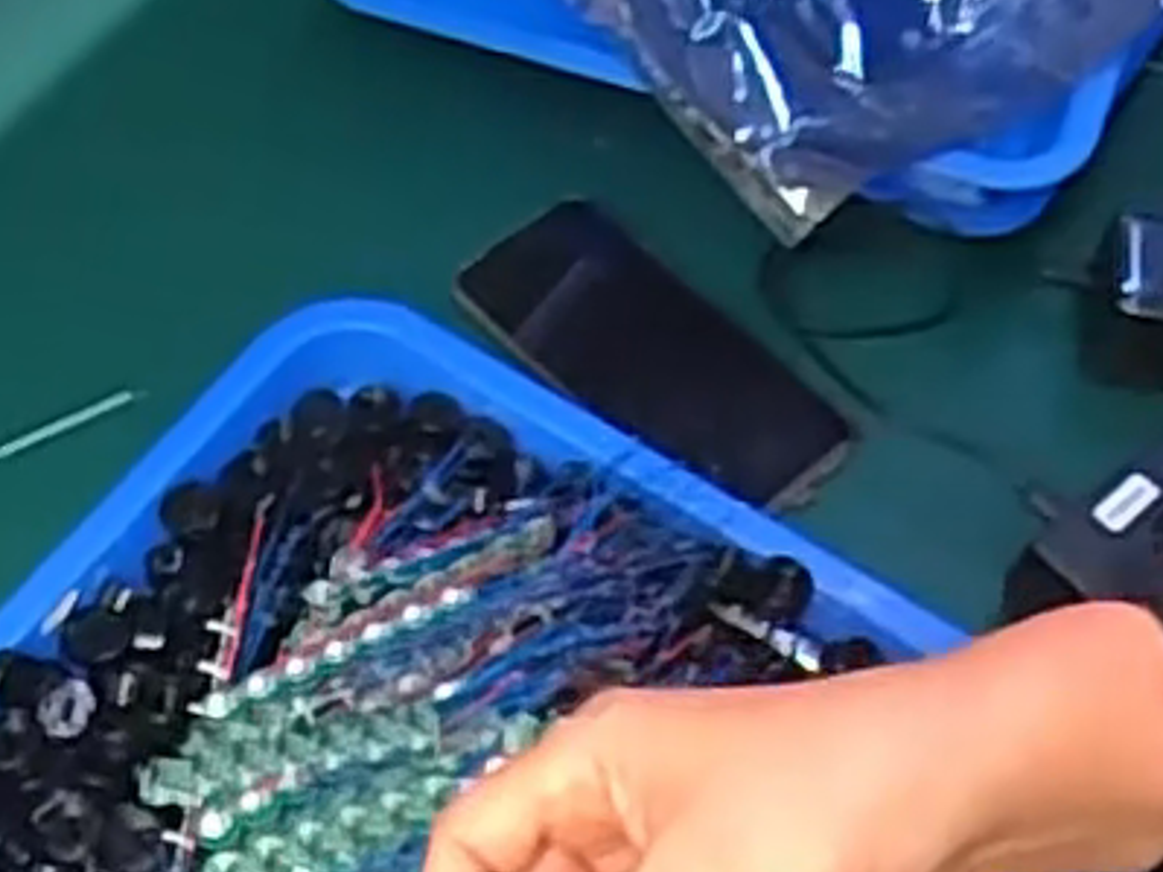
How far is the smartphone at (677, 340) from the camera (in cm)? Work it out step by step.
Opposite edges: (503, 236), (811, 489)
Actual span across the line of sight: about 16.2 cm
Span in the image = sqrt((811 - 503)^2 + (489 - 236)^2) = 399 px
Focal length: about 1700 px
Depth = focal length * actual span / span in the image = 1700 * 16.2 / 399 = 69.0 cm
